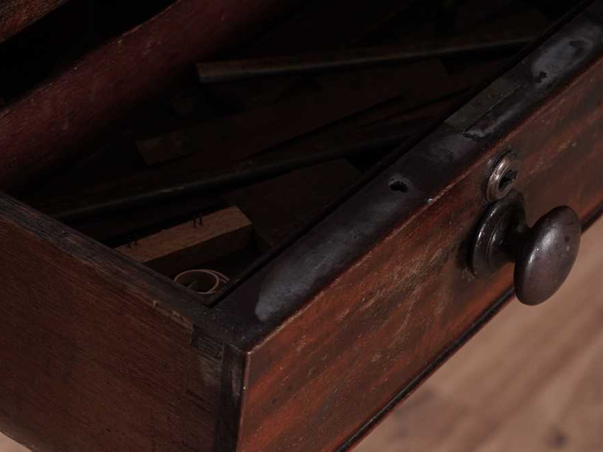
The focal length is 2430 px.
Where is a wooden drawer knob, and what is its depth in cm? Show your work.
Position in the image: (527, 247)
Opposite edges: (478, 230), (574, 263)
Apparent size = sqrt((574 - 478)**2 + (263 - 230)**2) = 102 px
Real size ~ 4.4 cm
Depth = focal length * real size / apparent size = 2430 * 4.4 / 102 = 104.8 cm
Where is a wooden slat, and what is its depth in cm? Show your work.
Position in the image: (192, 242)
Opposite edges: (124, 255), (251, 224)
Apparent size = sqrt((251 - 124)**2 + (255 - 224)**2) = 131 px
Real size ~ 5.8 cm
Depth = focal length * real size / apparent size = 2430 * 5.8 / 131 = 107.6 cm
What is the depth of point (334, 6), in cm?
127.0
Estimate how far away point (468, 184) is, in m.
1.019
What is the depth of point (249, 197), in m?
1.109
